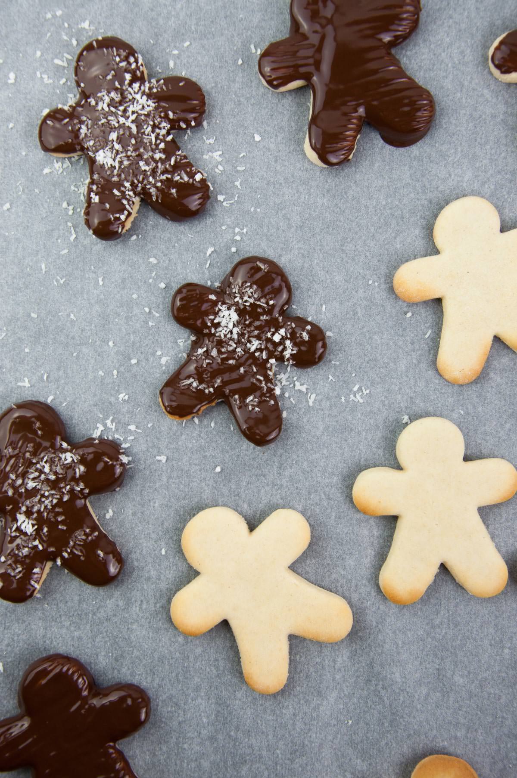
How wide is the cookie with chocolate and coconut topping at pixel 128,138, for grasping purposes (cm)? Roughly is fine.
6 centimetres
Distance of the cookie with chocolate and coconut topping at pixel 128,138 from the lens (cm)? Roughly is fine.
34 centimetres
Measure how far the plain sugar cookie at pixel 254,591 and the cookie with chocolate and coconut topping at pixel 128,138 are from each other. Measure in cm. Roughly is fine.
19 centimetres
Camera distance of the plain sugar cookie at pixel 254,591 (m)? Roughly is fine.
0.33 metres
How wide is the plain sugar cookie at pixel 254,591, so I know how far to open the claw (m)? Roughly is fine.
0.07 metres
